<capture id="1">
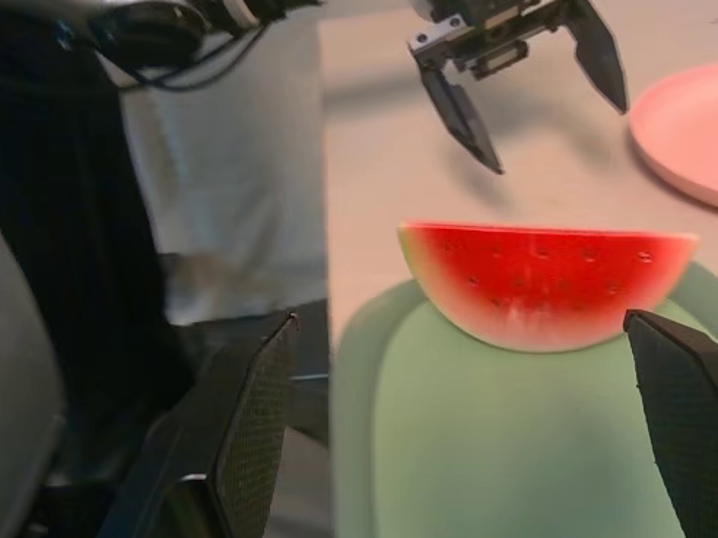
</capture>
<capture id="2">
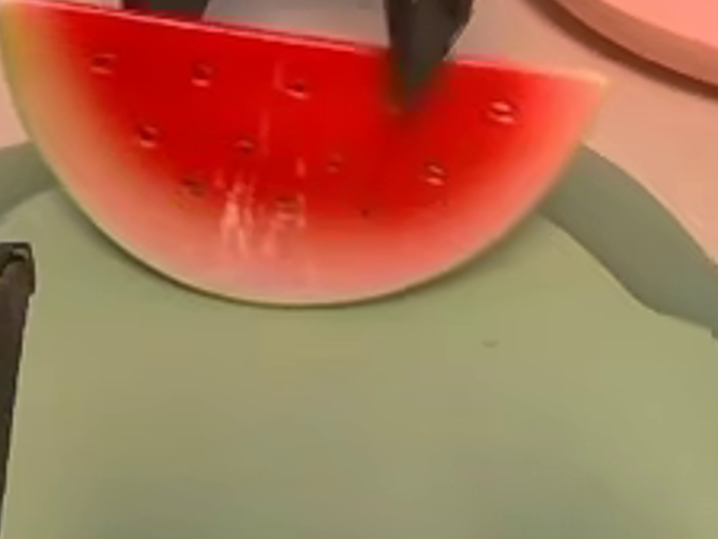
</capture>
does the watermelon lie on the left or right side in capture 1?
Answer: Right.
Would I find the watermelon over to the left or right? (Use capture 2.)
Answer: Left.
